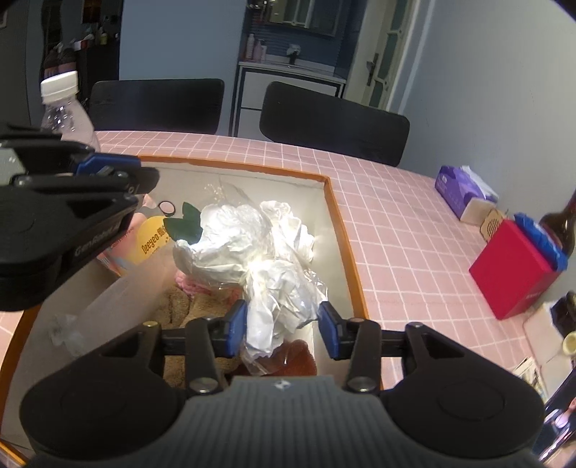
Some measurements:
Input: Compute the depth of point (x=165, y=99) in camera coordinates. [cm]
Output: In camera coordinates, point (x=165, y=99) has a depth of 56.6 centimetres.
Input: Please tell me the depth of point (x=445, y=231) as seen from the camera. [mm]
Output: Measured from the camera, point (x=445, y=231) is 458 millimetres away.
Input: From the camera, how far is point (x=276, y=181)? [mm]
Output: Relative to the camera, point (x=276, y=181) sits at a depth of 272 millimetres.
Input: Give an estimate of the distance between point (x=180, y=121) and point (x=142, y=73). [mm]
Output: The distance of point (x=180, y=121) from point (x=142, y=73) is about 1440 millimetres.
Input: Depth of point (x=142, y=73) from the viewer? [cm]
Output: Point (x=142, y=73) lies at roughly 142.6 centimetres from the camera.
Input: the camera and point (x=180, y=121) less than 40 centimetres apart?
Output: no
